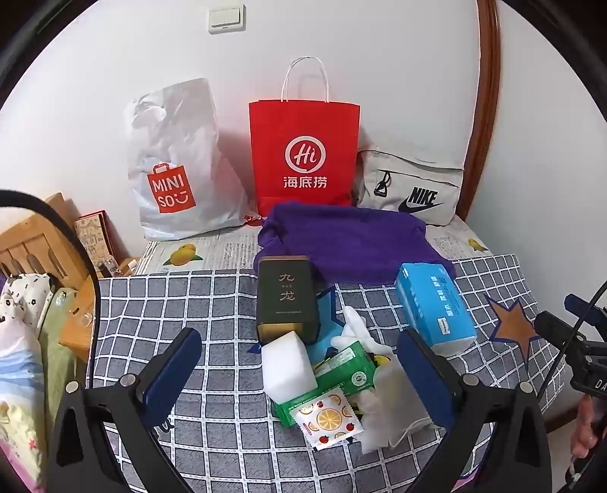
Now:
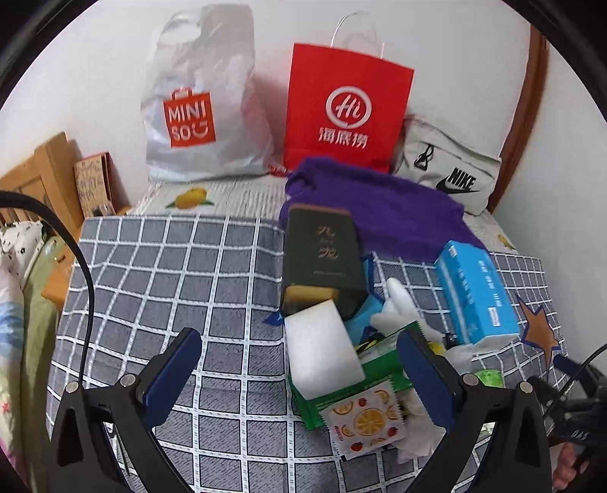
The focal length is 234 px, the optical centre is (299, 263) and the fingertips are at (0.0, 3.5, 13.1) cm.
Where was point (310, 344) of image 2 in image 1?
[276, 364]
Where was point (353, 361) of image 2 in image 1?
[310, 374]
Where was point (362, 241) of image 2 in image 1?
[324, 277]
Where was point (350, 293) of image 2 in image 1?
[306, 325]
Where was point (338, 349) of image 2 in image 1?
[300, 367]
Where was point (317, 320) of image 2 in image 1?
[283, 347]
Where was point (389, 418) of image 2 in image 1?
[345, 416]
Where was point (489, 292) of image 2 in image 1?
[440, 304]
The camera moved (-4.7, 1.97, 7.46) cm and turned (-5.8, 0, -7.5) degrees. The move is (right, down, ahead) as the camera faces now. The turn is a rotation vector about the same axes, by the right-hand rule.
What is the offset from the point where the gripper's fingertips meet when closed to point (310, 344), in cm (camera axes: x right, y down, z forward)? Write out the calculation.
Match in image 1: (276, 364)
Lens distortion: too large to triangulate
Estimated depth ~ 17.7 cm
Right of the camera ~ 0.8 cm
Down from the camera ~ 6.4 cm
From the fingertips = (right, down, depth) - fingertips = (0.8, 6.4, 17.7) - (0.0, 3.5, 13.1) = (0.8, 2.9, 4.6) cm
If I closed now, would that point be between the fingertips? no
